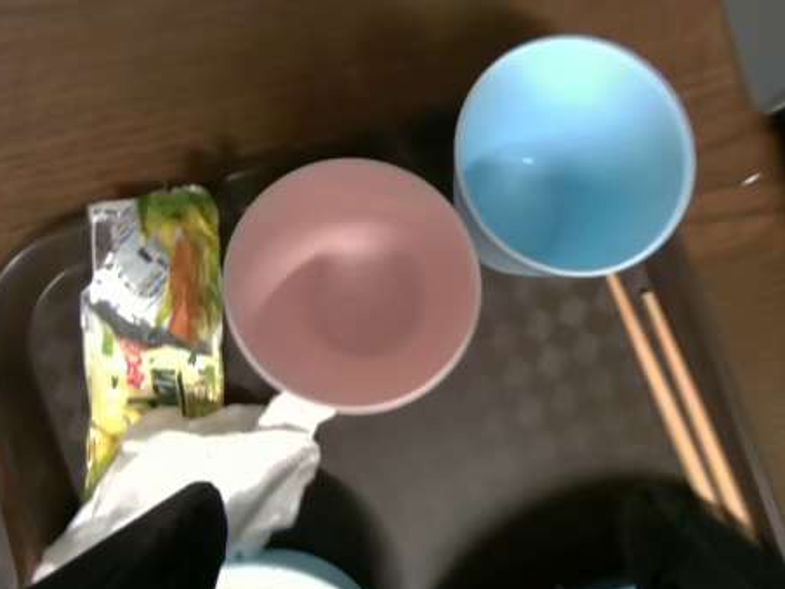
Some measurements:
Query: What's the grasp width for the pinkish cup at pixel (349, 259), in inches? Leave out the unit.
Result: 3.0
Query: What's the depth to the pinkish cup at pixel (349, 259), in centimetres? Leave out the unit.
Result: 18.1
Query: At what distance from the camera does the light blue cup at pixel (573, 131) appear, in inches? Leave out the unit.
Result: 8.1
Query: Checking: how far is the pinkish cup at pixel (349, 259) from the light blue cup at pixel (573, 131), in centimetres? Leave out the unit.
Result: 9.6
